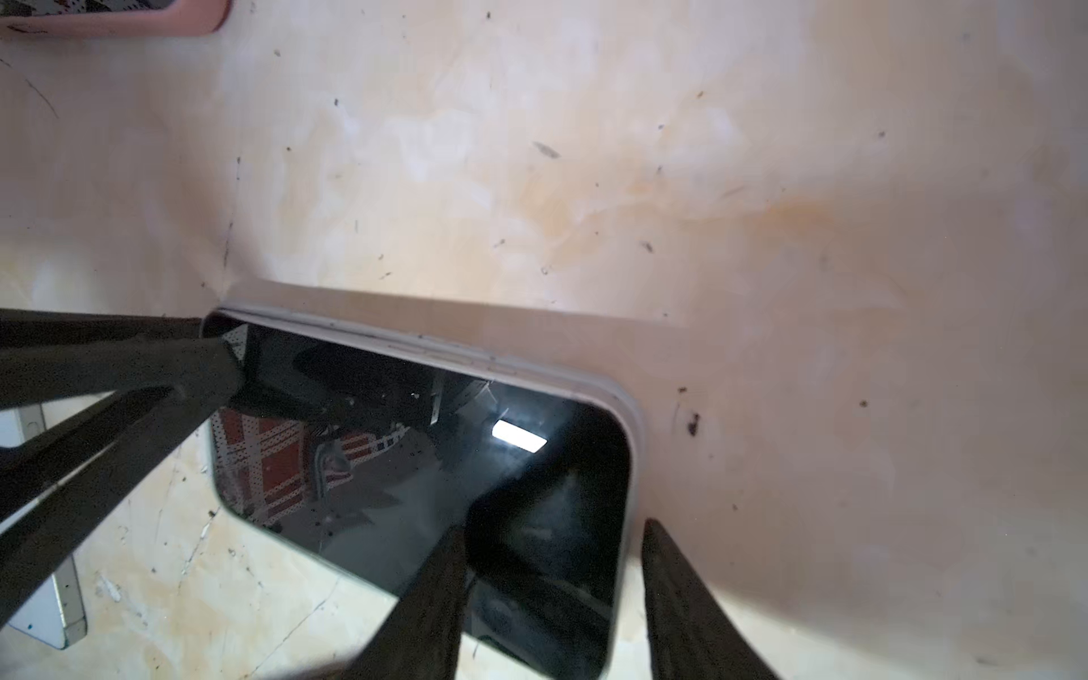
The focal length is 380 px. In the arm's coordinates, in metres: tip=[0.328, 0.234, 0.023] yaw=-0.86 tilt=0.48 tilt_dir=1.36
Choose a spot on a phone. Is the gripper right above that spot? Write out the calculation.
Phone: pixel (412, 482)
Going straight down, the gripper lands at: (555, 531)
Gap right in the image: about -0.046 m
Gap up in the image: about 0.006 m
Image right, in the arm's axes = (cos(yaw), sin(yaw)) = (cos(-0.86), sin(-0.86)) = (0.652, -0.758)
Image up, in the arm's axes = (-sin(yaw), cos(yaw)) = (0.758, 0.652)
Move = gap right * image right + gap up * image up = -0.046 * (0.652, -0.758) + 0.006 * (0.758, 0.652) = (-0.025, 0.039) m
Target = tip + move = (0.328, 0.234) + (-0.025, 0.039) = (0.303, 0.273) m
Distance to move = sqrt((-0.025)^2 + 0.039^2) = 0.046 m
Lined up (within 0.02 m)? 0.046 >= 0.02, so no
